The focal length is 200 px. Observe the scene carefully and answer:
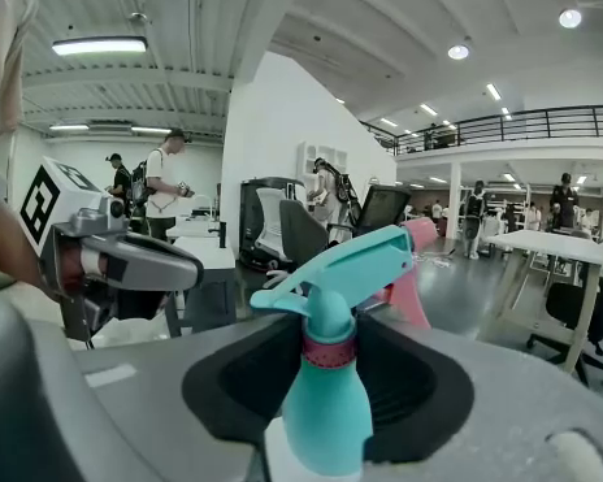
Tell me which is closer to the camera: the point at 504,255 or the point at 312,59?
the point at 504,255

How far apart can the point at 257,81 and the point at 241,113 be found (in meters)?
1.02

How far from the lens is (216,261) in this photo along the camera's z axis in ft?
3.51

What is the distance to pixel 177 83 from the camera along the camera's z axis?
2042 millimetres

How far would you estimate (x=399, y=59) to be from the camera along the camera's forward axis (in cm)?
403.6

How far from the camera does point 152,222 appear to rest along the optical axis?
181.4 centimetres

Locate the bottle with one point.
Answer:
[328, 415]

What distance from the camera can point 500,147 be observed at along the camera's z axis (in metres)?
2.90

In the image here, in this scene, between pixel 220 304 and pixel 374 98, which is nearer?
pixel 220 304

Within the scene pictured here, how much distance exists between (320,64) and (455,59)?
4250 mm

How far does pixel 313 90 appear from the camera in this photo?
3104 millimetres

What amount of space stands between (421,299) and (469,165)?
16.303 ft

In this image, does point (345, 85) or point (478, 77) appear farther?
point (345, 85)

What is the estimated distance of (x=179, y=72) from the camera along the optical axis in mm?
1991

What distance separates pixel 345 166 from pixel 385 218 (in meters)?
2.54

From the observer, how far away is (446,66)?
3.54 metres

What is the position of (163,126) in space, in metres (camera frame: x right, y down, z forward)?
(-3.212, -2.460, 3.630)

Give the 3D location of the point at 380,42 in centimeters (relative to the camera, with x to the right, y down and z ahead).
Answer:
(201.2, -553.1, 361.1)
